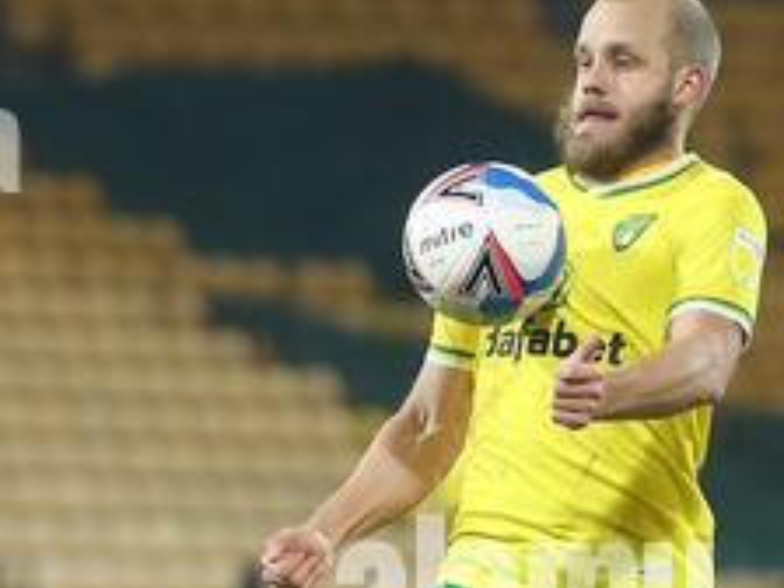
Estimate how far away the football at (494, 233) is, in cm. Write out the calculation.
Edge pixels: (401, 242), (566, 243)
Real size ≈ 28.5 cm
Size in pixels = √((566 − 401)² + (243 − 242)²) = 165 px
Focal length ≈ 7370 px
Depth = focal length × real size ÷ size in pixels = 7370 × 28.5 ÷ 165 = 1273.0 cm
